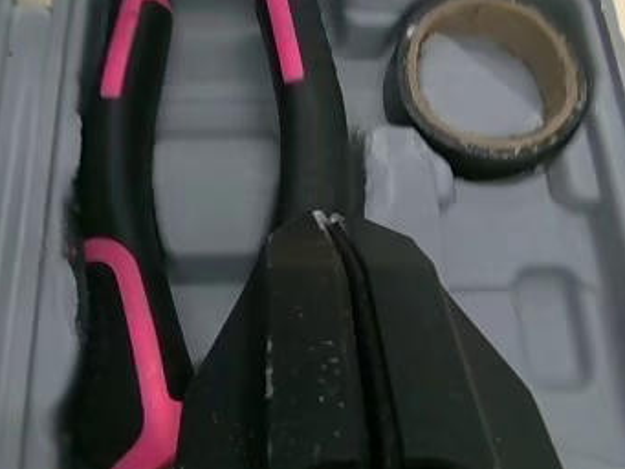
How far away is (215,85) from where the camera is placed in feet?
0.487

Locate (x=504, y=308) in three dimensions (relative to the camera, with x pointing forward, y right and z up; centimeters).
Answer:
(14.1, 3.7, -1.4)

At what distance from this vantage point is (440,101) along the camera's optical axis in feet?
0.499

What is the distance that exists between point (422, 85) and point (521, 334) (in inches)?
2.14

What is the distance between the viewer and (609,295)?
0.145m

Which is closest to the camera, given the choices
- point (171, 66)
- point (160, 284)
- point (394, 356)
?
point (394, 356)

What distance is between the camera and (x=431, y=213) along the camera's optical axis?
5.41 inches

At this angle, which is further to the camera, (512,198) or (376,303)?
(512,198)

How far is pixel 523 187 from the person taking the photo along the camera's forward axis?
151 mm

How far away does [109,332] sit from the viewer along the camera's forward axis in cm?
11.6

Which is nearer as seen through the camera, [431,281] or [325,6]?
[431,281]

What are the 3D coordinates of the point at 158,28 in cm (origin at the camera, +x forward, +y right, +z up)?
(13.9, -3.1, 4.1)

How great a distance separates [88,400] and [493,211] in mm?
86

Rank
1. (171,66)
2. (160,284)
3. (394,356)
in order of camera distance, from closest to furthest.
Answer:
(394,356) → (160,284) → (171,66)

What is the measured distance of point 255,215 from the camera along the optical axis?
14.0 centimetres

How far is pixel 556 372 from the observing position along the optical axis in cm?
13.8

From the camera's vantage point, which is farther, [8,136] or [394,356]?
[8,136]

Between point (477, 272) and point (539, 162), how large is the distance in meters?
0.027

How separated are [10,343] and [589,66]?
0.129 metres

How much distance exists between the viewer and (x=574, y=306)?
0.472ft

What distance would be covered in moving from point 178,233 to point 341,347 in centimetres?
7.7

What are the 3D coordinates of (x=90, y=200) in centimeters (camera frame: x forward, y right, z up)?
(12.5, -4.0, 0.6)
